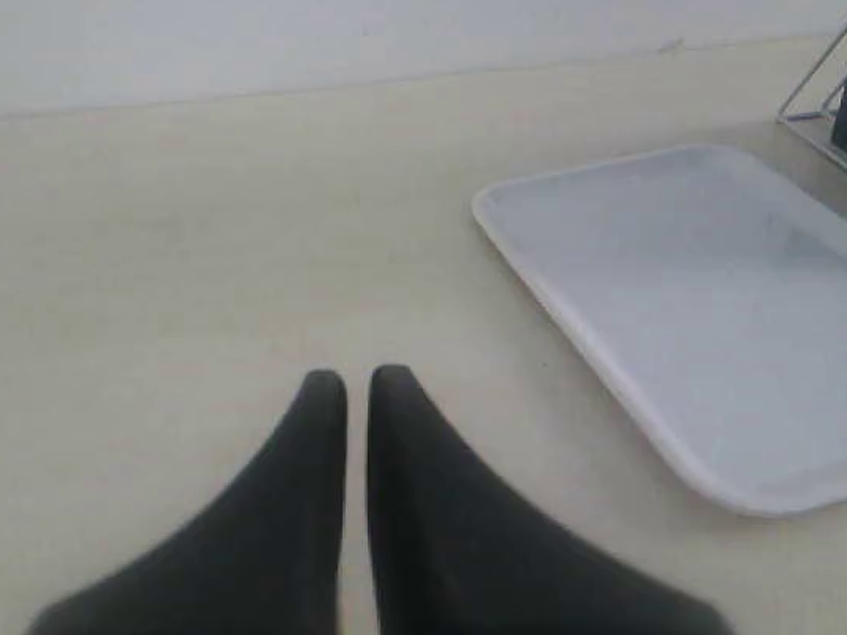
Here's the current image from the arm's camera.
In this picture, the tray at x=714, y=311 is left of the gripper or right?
right

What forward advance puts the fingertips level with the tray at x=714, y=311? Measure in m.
0.264 meters

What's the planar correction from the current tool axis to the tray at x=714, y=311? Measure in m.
right by 0.182 meters, then down by 0.097 meters

